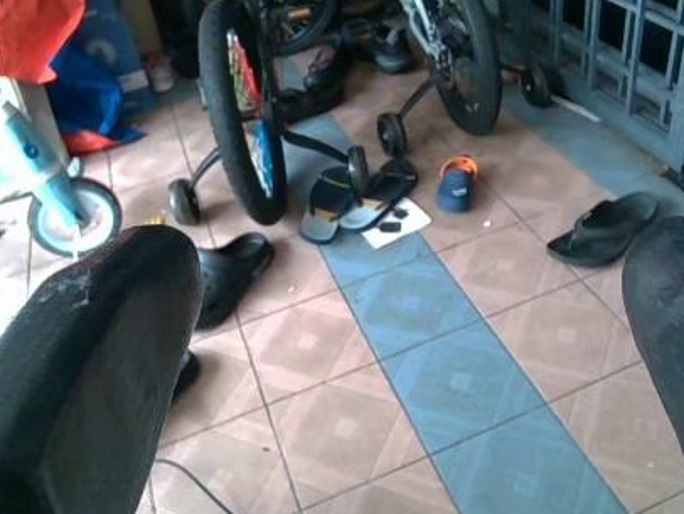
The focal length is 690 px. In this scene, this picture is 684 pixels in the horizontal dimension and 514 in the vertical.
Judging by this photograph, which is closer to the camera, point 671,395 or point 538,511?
point 671,395

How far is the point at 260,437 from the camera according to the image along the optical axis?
1068 millimetres

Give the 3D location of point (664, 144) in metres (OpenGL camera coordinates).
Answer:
(0.610, 0.213, -1.250)

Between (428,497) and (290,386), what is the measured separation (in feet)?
0.960

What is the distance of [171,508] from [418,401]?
0.393 m

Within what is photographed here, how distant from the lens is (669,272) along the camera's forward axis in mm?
86

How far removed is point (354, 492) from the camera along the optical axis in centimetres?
97.1

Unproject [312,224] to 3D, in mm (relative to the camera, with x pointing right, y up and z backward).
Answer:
(-57, 64, -1347)

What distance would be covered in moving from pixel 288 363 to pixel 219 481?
216 mm

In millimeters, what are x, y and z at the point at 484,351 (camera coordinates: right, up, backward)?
(226, -149, -1082)

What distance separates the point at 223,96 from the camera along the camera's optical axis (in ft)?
3.799

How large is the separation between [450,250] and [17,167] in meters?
0.812

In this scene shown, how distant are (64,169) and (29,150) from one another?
0.295ft

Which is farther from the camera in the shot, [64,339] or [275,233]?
[275,233]

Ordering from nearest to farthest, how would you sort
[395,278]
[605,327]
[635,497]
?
[635,497] → [605,327] → [395,278]

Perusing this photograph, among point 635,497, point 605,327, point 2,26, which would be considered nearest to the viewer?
point 635,497

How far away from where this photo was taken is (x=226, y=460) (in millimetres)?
1054

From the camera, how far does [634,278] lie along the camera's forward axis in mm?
95

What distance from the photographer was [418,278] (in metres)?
1.218

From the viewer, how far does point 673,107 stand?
3.923 ft

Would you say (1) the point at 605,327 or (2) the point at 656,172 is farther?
(2) the point at 656,172

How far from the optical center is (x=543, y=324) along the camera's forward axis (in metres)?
1.093

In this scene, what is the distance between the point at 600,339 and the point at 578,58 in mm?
684
